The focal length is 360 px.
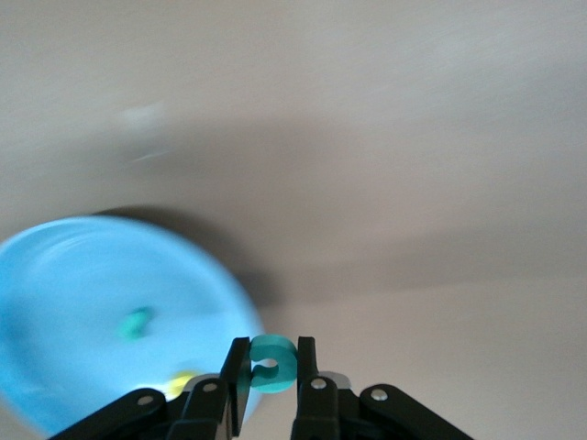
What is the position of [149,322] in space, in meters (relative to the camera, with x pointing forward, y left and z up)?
(0.254, 0.105, -0.071)

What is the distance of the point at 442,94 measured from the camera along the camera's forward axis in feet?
0.664

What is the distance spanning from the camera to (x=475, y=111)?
8.05 inches

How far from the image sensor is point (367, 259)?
9.33 inches

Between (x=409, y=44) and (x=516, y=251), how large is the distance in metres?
0.148

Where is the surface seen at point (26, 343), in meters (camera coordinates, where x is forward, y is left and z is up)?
(0.259, 0.198, -0.088)

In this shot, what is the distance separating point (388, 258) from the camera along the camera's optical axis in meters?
0.236

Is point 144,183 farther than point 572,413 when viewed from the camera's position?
No

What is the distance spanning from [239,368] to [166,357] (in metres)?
0.159

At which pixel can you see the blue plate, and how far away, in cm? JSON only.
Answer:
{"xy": [73, 275], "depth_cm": 24.3}

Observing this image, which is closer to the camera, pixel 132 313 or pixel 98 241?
pixel 98 241

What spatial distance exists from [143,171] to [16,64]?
3.61 inches

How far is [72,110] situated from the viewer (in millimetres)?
213

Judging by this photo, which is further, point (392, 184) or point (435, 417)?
point (392, 184)

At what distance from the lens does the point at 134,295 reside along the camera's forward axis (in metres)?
0.247

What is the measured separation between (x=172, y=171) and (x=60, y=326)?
14.8 centimetres

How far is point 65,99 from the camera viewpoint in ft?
0.692

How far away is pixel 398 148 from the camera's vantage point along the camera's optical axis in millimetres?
213
